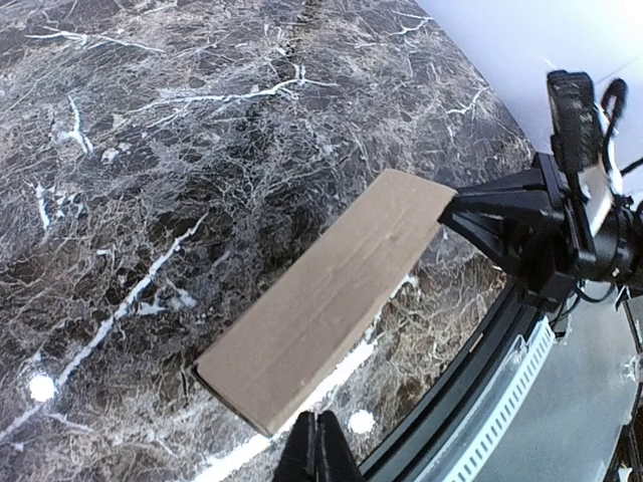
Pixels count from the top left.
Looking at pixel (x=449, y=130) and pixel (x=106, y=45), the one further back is pixel (x=449, y=130).
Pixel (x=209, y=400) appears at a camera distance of 22.2 cm.
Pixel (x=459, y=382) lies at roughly 30.9 cm from the camera.
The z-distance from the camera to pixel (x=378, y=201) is 21.6 cm.
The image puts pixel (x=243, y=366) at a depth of 15.6 cm.
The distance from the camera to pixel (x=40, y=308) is 19.1 cm.
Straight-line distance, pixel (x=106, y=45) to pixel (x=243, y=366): 33.5 cm.
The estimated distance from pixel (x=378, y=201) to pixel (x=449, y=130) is 28.3 cm.
